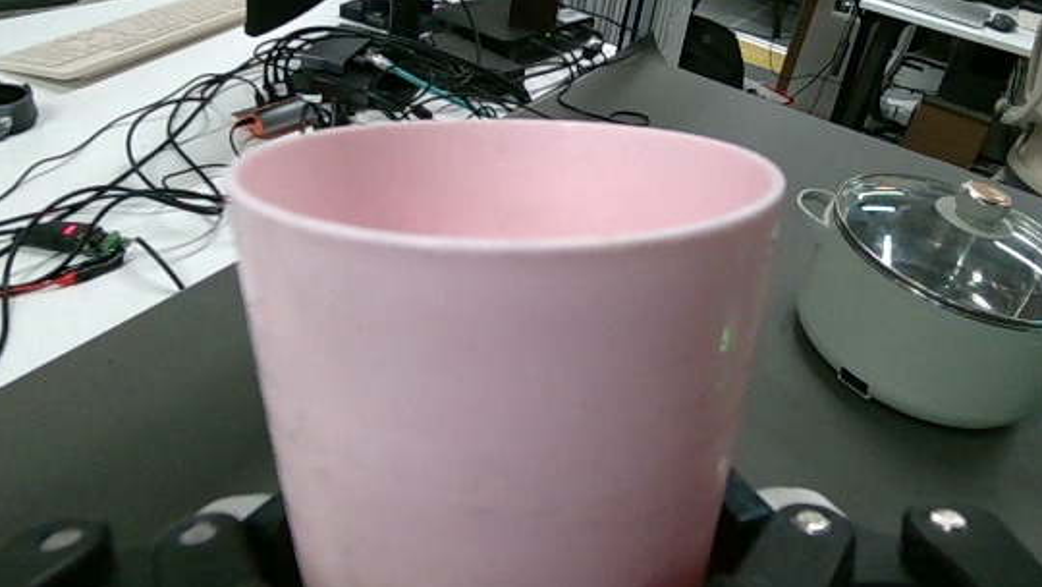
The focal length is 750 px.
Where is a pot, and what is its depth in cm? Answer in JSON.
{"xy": [952, 298], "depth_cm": 60.6}
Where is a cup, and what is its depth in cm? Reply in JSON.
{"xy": [504, 365], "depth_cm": 7.7}
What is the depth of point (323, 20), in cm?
125.8
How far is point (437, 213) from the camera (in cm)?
13.0
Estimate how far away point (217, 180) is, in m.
0.819
